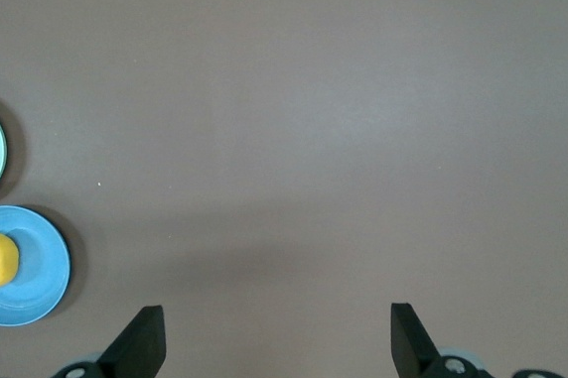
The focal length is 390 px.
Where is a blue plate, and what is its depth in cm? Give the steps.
Position in the image: (38, 268)
Edge pixels: (26, 208), (26, 323)
Size in the image = 323 − 208 = 115 px
Actual size ≈ 19.0 cm
Depth = focal length × actual size / size in the image = 390 × 19.0 / 115 = 64.4 cm
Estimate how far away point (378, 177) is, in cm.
62.7
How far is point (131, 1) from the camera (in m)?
0.61
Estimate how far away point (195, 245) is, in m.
0.64
